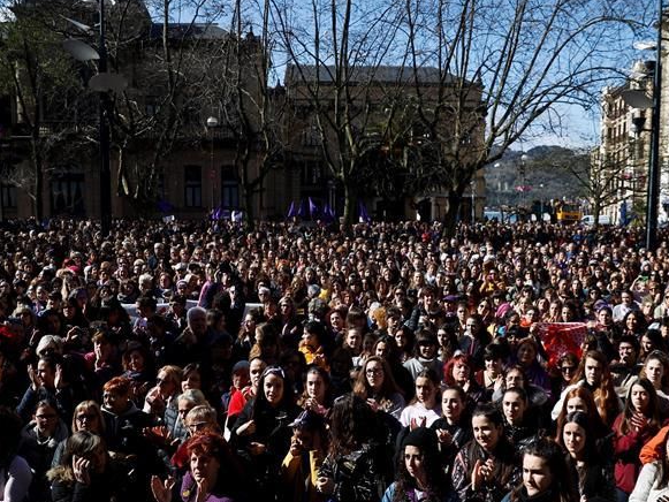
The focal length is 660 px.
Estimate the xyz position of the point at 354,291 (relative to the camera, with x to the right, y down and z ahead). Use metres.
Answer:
(0.32, 0.64, 10.28)

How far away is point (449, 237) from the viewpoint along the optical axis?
22409 millimetres

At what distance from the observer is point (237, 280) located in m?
11.3

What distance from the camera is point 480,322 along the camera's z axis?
7.67m

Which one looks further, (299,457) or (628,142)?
(628,142)

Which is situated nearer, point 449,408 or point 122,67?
point 449,408

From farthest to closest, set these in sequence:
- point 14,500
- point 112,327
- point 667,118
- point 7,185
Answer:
point 667,118, point 7,185, point 112,327, point 14,500

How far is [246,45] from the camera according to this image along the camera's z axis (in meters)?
25.8

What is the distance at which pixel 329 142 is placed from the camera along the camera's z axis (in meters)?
46.7

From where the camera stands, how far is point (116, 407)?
4.79 m

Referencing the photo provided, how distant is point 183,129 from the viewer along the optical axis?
1574 inches

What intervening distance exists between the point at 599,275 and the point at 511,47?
40.9ft

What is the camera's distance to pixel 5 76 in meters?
29.6

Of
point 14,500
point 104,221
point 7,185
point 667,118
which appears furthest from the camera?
point 667,118

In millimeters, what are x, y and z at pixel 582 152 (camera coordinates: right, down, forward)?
(15085, -5986, 39228)

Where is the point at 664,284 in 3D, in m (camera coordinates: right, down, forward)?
(6.24, 0.64, 12.01)

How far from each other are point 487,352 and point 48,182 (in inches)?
1750

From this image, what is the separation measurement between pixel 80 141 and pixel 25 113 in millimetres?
7745

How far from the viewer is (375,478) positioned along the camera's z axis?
3781mm

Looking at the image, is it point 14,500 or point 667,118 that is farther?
point 667,118

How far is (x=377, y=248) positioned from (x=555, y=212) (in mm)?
47739

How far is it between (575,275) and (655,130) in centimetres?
535

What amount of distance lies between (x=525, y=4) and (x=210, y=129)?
2115 centimetres
